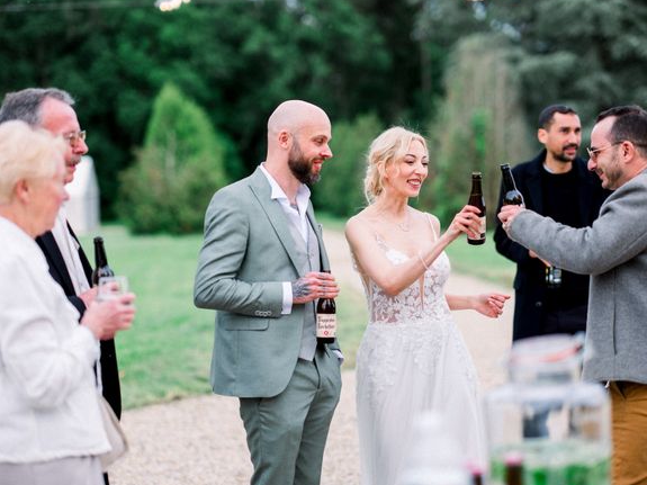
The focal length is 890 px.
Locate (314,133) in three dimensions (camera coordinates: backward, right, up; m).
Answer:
(-4.20, -0.04, 0.51)

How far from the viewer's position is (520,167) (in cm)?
612

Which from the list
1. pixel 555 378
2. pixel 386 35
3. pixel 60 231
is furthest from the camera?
pixel 386 35

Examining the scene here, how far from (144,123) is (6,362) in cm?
4934

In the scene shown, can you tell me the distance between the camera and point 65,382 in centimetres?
258

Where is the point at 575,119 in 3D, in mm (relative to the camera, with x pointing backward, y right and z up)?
(-6066, 1713, 834)

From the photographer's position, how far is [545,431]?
2.11m

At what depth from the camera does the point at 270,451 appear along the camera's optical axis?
4068 mm

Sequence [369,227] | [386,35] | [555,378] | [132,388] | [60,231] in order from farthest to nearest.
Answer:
[386,35] → [132,388] → [369,227] → [60,231] → [555,378]

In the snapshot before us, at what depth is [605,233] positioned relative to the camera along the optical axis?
3.60 m

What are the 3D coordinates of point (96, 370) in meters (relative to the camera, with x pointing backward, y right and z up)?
(-3.72, -0.95, -0.53)

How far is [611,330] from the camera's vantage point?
3.76 meters

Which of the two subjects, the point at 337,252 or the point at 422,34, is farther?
the point at 422,34

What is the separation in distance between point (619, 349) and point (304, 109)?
5.80 feet

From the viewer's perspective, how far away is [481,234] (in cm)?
429

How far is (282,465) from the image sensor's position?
4084 millimetres

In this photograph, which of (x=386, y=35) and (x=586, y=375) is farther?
(x=386, y=35)

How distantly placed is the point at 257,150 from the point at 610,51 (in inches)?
929

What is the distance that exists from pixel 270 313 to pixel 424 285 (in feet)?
3.25

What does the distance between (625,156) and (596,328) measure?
740 millimetres

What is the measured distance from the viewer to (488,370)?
979cm

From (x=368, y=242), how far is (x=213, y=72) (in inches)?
1882

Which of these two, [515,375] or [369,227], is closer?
[515,375]
